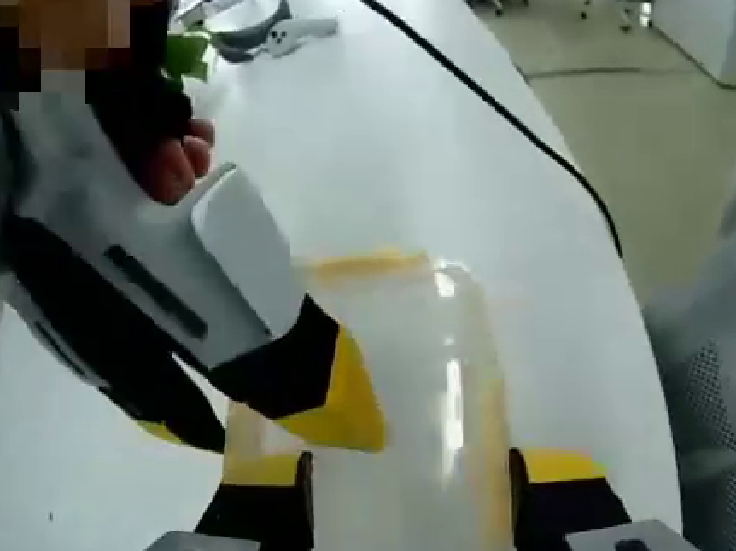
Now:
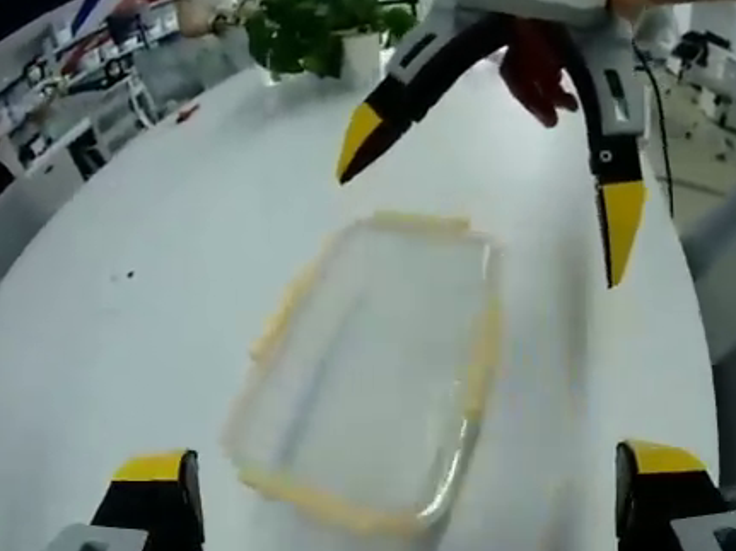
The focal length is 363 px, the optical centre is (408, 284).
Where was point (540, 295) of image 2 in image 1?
[418, 537]
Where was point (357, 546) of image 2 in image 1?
out of view
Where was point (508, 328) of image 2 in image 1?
out of view
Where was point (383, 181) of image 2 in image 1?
hidden
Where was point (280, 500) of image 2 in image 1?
out of view
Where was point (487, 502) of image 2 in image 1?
out of view
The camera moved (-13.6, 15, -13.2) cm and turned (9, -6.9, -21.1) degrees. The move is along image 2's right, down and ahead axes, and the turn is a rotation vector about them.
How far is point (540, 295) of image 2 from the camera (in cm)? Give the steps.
Same point in image 1: (418, 537)
Lens distortion: too large to triangulate
Depth by eye ≈ 27.4 cm
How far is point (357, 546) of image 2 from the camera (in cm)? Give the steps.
Same point in image 1: out of view, so can't triangulate
Depth by eye ≈ 16.7 cm
